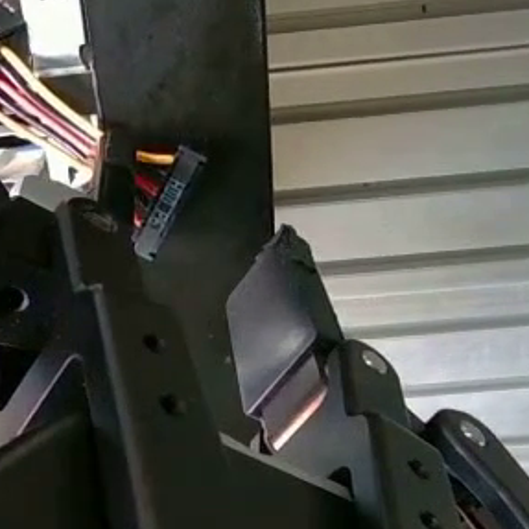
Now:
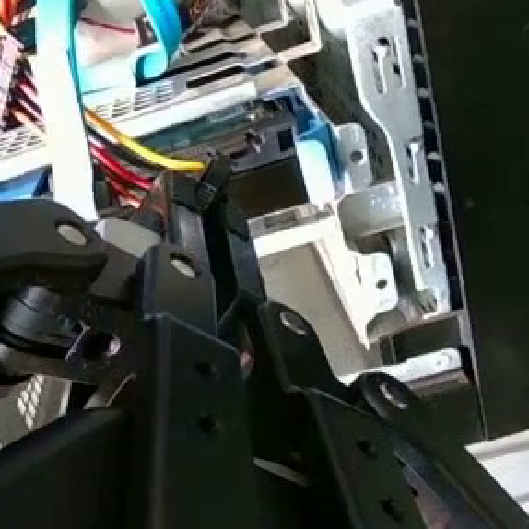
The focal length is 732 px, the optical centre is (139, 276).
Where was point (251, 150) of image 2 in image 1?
out of view
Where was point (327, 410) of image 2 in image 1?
on the gripper
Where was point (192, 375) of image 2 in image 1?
on the gripper
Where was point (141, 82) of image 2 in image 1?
out of view
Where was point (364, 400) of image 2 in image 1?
on the gripper
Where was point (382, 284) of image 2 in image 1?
hidden
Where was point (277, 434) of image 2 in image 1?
on the gripper
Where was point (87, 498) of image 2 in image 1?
on the gripper
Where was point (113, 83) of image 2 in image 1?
out of view
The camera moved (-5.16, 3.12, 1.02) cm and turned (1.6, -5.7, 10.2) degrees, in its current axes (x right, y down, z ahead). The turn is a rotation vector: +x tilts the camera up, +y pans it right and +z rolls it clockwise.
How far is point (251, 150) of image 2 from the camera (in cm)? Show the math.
Match in image 1: out of view, so can't triangulate
Estimated depth ≈ 18.2 cm
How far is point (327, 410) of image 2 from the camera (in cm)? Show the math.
Match in image 1: it moves with the camera, so can't triangulate
Estimated depth ≈ 10.0 cm
